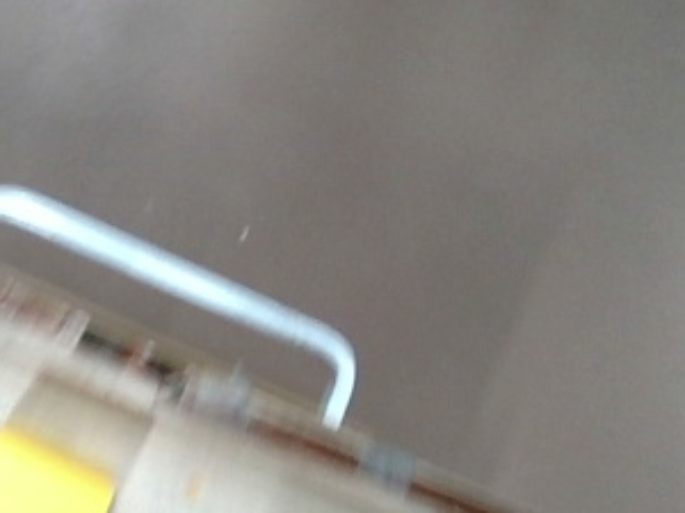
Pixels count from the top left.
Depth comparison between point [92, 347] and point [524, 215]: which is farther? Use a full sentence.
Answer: Depth comparison of point [92, 347] and point [524, 215]: the farther is point [524, 215].
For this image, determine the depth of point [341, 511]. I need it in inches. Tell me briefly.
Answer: The depth at point [341, 511] is 14.5 inches.
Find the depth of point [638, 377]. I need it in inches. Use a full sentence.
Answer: From the look of it, point [638, 377] is 21.7 inches from the camera.
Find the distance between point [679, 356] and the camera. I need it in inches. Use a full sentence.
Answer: Relative to the camera, point [679, 356] sits at a depth of 21.9 inches.
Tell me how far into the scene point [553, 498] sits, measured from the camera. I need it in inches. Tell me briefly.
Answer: Looking through the camera, point [553, 498] is about 21.1 inches away.
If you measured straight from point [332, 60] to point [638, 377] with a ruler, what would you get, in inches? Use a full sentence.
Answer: The segment joining point [332, 60] and point [638, 377] has a length of 10.2 inches.
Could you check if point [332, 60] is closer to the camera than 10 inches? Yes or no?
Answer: No.
